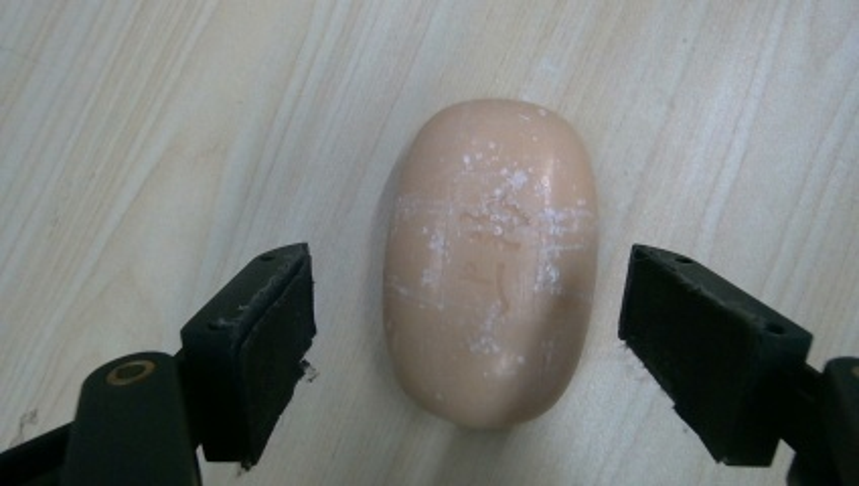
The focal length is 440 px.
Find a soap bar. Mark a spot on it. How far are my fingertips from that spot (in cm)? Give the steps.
Where the fingertips would meet: at (467, 272), depth ≈ 11.4 cm
Soap bar: at (489, 260), depth ≈ 11.4 cm
Forward = object depth - fingertip depth = 11.4 - 11.4 = 0.0 cm
Right of the fingertips ≈ 0.6 cm
Down from the fingertips ≈ -0.3 cm
Distance = √(forward² + right² + down²) = √(0.0² + 0.6² + (-0.3)²) = 0.7 cm
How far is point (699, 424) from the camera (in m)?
0.07
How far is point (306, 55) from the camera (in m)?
0.15
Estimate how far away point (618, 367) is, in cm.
13.5
